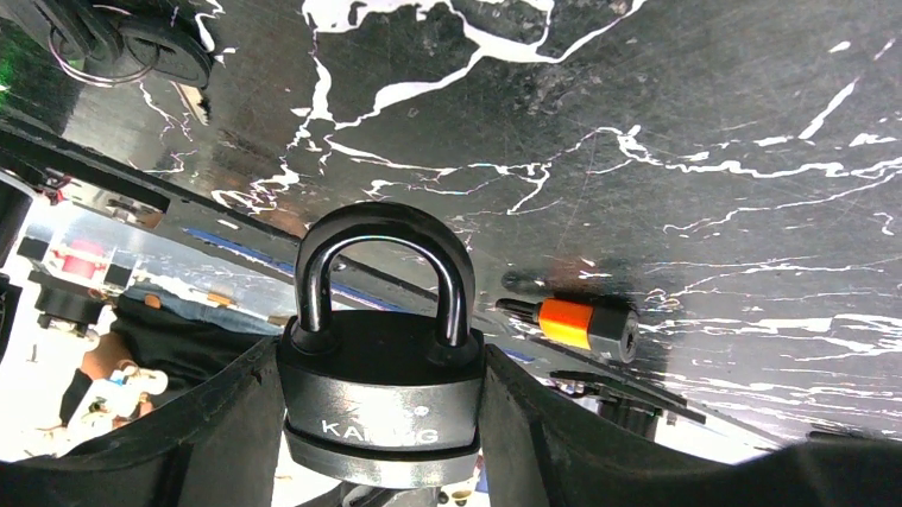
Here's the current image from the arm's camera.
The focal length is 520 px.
Input: What gripper opening do I need for the black padlock @ x=382, y=371?
(A) 11.3 centimeters (B) 5.3 centimeters
Output: B
Input: Camera-to-black padlock @ x=382, y=371 range?
(A) 2.5 centimeters (B) 4.3 centimeters (C) 7.4 centimeters (D) 12.8 centimeters
Output: D
